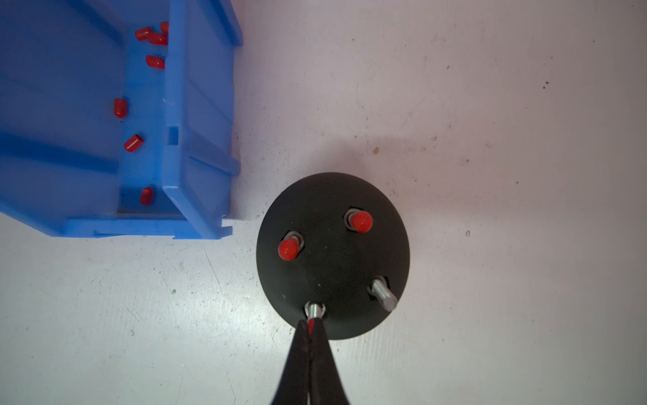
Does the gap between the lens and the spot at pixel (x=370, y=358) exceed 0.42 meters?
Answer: Nope.
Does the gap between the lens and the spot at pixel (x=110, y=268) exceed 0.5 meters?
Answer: Nope.
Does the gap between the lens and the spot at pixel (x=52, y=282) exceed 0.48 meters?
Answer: Nope.
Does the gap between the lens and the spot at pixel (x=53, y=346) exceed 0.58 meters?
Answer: Nope.
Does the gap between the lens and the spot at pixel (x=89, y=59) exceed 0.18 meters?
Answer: Yep.
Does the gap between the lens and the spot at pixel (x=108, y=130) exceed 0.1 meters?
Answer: Yep.
